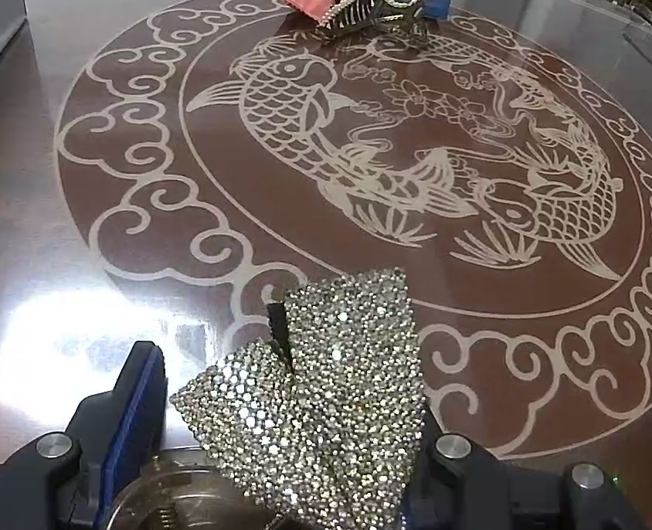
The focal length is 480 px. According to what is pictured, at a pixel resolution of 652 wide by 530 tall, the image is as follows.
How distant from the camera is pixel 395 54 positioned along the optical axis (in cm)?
26.1

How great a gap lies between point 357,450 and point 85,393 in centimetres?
8.2

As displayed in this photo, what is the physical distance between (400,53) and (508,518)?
258 millimetres

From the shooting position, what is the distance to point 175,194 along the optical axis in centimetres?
16.5

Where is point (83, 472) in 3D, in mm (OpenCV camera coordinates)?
(-40, 36, 68)

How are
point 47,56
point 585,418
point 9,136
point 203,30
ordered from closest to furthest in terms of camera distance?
1. point 585,418
2. point 9,136
3. point 47,56
4. point 203,30

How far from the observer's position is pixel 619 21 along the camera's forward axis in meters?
0.47

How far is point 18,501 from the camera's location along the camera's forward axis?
2.19 inches

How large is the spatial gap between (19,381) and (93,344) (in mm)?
25

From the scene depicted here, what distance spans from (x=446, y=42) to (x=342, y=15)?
0.08 m

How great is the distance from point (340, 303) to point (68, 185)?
0.12 m

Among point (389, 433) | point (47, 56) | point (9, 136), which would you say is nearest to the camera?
point (389, 433)

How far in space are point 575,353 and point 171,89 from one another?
0.21 metres

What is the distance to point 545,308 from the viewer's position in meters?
0.17

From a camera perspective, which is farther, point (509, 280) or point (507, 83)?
point (507, 83)

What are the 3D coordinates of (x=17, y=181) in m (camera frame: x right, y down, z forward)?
(-0.118, -0.031, 0.154)

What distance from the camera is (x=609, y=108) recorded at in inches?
11.38

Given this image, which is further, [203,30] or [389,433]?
[203,30]

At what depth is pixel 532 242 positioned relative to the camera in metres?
0.19

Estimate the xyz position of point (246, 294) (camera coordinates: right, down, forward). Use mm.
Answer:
(-24, 9, 147)

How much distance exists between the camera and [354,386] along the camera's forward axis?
0.09m

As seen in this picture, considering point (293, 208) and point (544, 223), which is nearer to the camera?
point (293, 208)

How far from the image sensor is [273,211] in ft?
0.55
